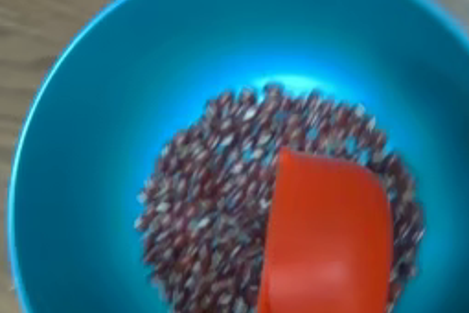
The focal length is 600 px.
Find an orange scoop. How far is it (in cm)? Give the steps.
Position in the image: (326, 247)
Edge pixels: (262, 277), (386, 293)
Size in pixels = √((386 - 262)² + (293 - 277)²) = 125 px
Physical size ≈ 2.9 cm
Depth = focal length × physical size / size in pixels = 600 × 2.9 / 125 = 13.9 cm
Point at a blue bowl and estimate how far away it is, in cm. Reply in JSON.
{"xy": [289, 15], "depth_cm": 21.6}
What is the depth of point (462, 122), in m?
0.204
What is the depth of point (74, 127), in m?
0.216
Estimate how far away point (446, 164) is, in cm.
22.5
